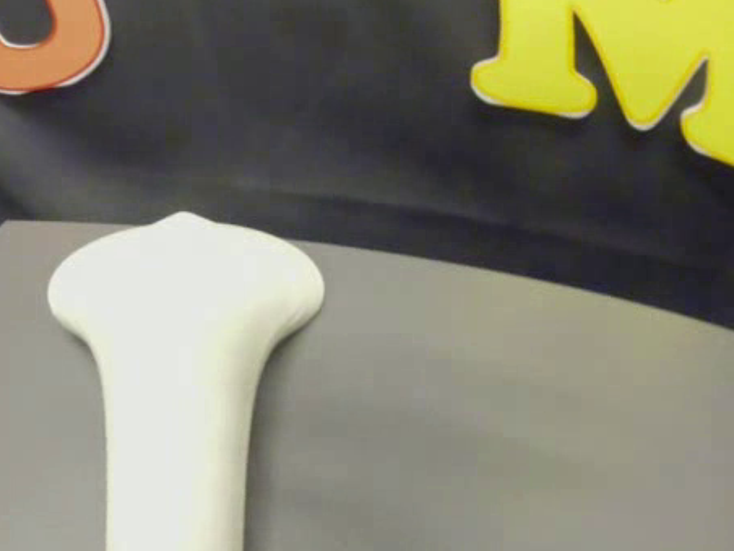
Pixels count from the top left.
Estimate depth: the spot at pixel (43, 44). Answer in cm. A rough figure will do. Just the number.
43
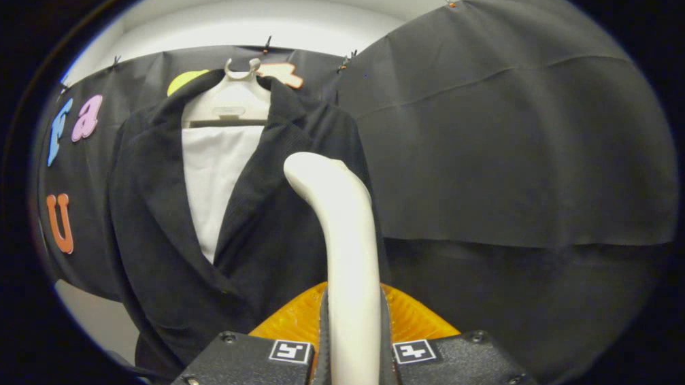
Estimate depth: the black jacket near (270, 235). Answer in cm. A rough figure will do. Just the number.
25
